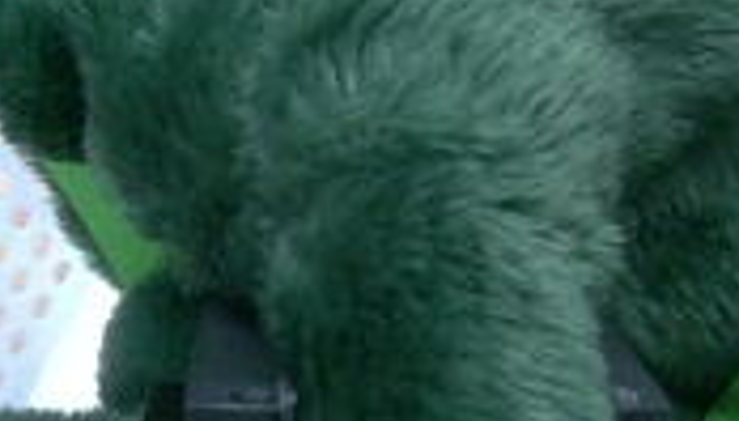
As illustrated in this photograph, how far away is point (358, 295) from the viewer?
75 mm

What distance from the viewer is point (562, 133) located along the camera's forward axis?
0.078m

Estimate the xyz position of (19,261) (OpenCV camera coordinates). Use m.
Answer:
(-0.115, 0.017, 0.294)

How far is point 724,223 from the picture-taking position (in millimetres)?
91

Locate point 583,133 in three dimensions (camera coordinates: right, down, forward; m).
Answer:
(0.018, -0.006, 0.079)

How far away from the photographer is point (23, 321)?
300mm

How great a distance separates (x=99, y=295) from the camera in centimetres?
33.1

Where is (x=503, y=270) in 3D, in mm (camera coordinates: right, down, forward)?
(10, 5, 72)

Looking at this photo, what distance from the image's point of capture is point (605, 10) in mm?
83

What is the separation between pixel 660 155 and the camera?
0.289 feet

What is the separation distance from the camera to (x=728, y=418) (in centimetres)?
9.4

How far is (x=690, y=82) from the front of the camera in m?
0.085
